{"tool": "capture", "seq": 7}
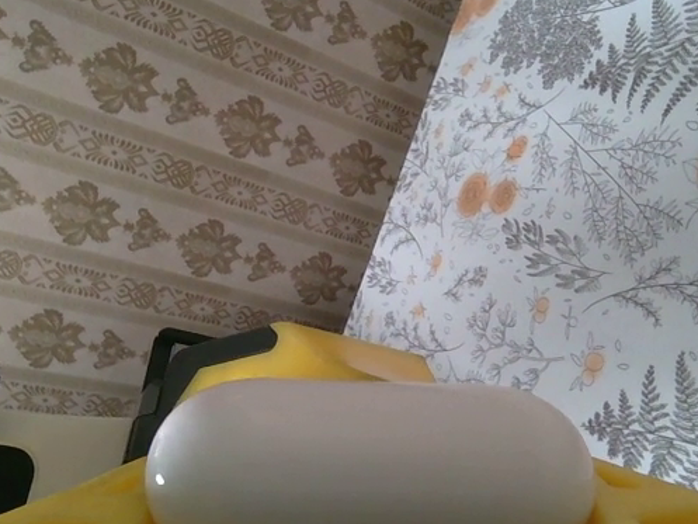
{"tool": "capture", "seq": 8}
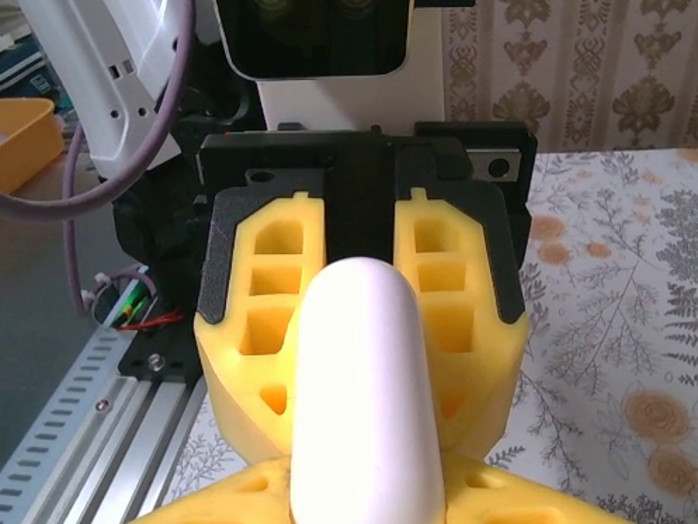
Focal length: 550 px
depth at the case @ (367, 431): 2.8 inches.
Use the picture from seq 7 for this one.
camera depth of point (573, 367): 12.8 inches.
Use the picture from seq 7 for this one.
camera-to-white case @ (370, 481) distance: 2.5 inches.
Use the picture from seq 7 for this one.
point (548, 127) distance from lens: 15.9 inches.
